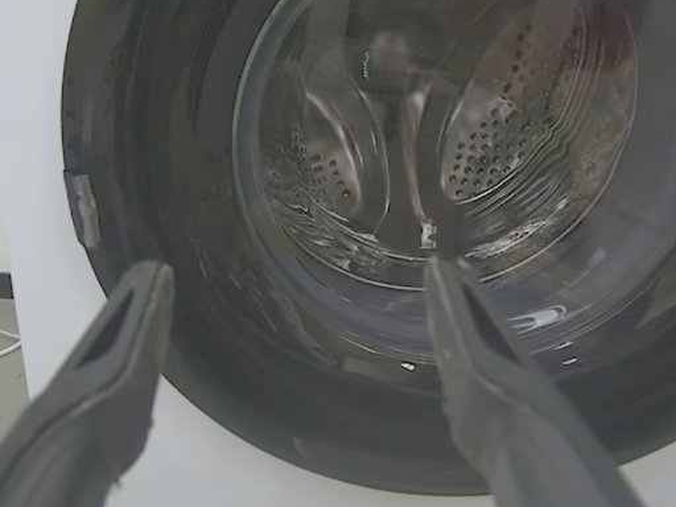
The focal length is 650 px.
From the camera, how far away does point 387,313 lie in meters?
0.50

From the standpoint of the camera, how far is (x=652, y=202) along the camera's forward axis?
0.46 meters

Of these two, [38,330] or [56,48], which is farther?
[38,330]

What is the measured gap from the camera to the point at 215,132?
0.40 meters

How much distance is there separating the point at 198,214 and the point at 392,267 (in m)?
0.17

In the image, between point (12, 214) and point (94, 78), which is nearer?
point (94, 78)

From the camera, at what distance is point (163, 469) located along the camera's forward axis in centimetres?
52.2

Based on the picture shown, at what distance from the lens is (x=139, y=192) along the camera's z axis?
387 millimetres

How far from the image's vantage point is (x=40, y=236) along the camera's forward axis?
42.6 cm

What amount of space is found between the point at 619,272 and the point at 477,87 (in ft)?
0.56

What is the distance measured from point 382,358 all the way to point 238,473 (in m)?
0.16

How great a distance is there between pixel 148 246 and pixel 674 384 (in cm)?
36.0

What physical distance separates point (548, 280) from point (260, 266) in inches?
8.84

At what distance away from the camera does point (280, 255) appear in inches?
18.17

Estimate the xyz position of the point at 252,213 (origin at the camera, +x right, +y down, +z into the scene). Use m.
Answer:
(-0.057, -0.027, 0.435)

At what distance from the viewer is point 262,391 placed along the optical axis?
0.45 metres

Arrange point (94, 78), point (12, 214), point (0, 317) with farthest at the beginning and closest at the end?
1. point (0, 317)
2. point (12, 214)
3. point (94, 78)

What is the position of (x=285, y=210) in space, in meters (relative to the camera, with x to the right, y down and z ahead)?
(-0.037, -0.030, 0.454)

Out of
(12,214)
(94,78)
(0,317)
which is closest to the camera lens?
(94,78)

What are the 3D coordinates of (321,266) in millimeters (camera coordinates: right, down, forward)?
(-12, 9, 486)

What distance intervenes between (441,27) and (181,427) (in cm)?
35.0

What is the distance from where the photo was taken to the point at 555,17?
414 millimetres

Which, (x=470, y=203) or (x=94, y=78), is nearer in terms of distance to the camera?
(x=94, y=78)
